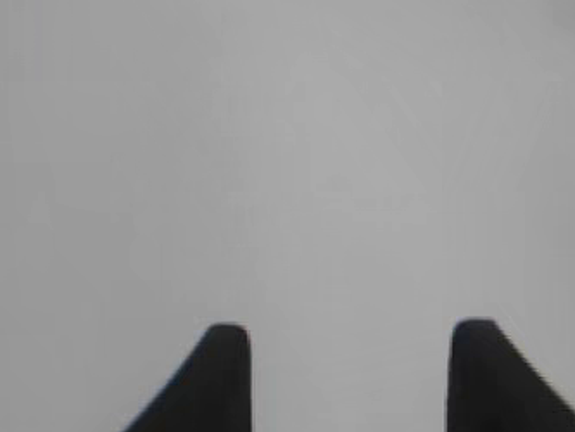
Depth ordering question: the spot at (475, 256) in front of the spot at (230, 360) relative to the camera? (yes/no) -> No.
quick q: the spot at (522, 228) under 900 mm from the cam? (yes/no) -> Yes.
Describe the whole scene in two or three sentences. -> A plain, pale grey surface fills nearly the whole view, with no distinct objects on it. Two dark gripper fingers reach in from the bottom edge, with a gap between them. The picture is blurry and has little detail.
Is the bare white worktop at (209, 97) further away from the camera than the spot at (328, 291)? (yes/no) -> Yes.
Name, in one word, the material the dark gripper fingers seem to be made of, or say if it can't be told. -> Unclear
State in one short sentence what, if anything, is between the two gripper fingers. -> Nothing is between the gripper fingers except the plain grey surface seen behind them.
